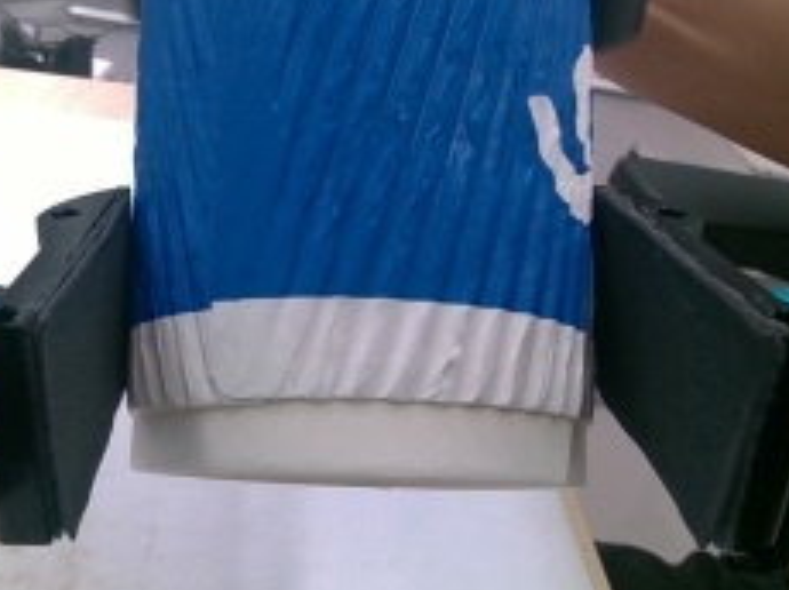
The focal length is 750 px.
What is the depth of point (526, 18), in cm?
8.4
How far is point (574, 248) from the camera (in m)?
0.087
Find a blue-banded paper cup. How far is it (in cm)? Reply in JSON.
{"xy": [358, 334], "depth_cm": 7.9}
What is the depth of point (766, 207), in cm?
38.9
